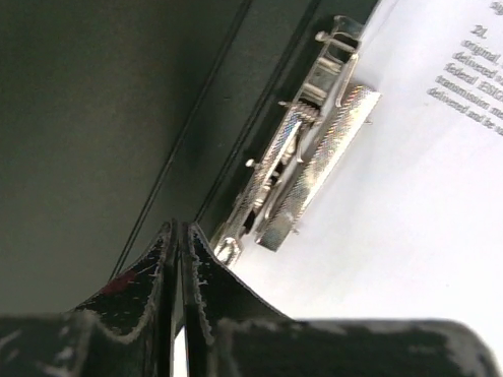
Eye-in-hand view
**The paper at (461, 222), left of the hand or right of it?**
Right

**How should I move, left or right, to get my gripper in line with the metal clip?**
Right

